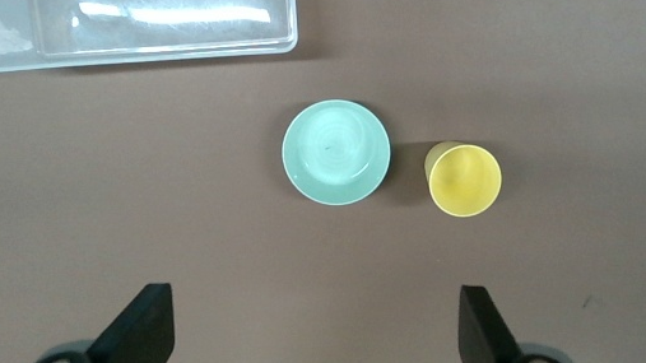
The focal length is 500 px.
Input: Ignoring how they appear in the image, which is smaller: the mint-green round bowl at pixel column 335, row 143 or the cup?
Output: The cup
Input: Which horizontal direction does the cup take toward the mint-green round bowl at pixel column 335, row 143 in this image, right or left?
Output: Left
